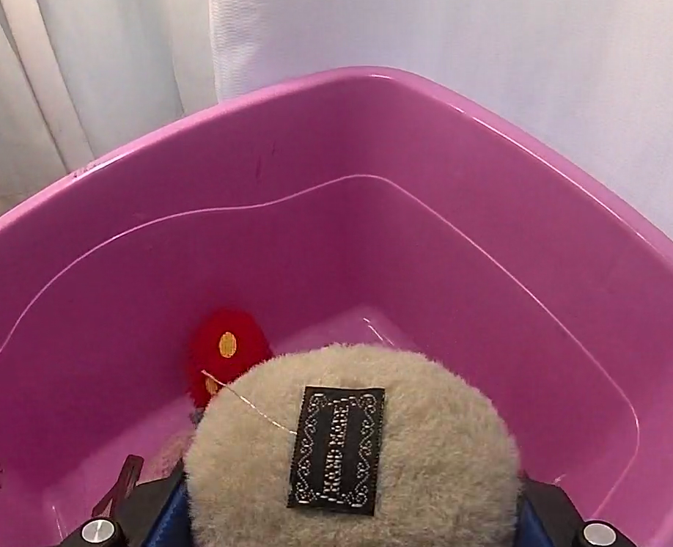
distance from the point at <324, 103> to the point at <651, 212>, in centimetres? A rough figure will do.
17 centimetres

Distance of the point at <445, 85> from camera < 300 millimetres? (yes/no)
yes

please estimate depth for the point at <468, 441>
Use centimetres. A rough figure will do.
9 centimetres

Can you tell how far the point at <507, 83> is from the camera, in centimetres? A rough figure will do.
20 centimetres

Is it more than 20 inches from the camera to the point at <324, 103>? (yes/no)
no

